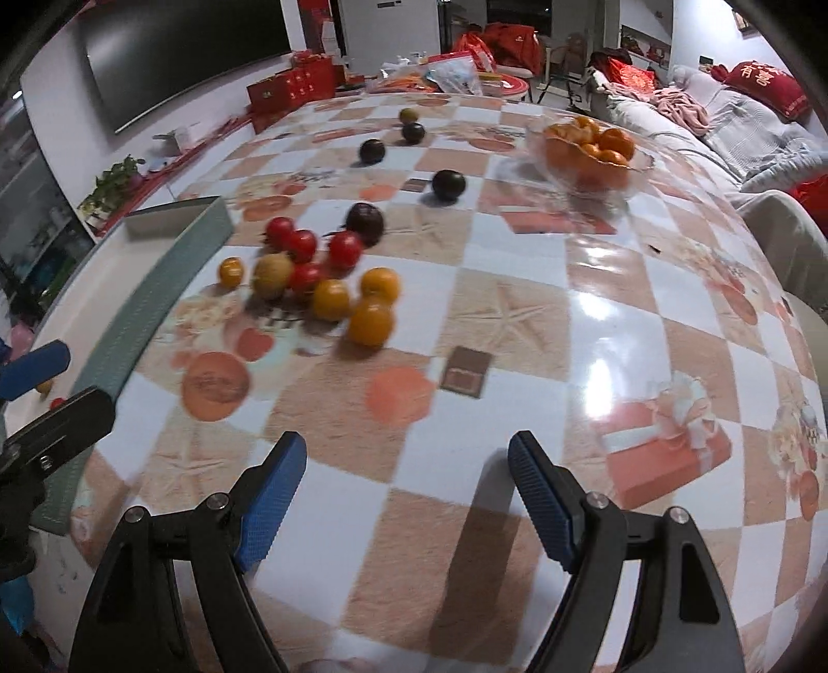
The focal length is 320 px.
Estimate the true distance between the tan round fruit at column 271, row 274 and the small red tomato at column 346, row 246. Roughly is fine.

5 centimeters.

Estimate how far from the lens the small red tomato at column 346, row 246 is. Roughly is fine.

17 centimeters.

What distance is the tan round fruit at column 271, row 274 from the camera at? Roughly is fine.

16 centimeters.

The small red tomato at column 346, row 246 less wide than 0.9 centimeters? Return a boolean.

False

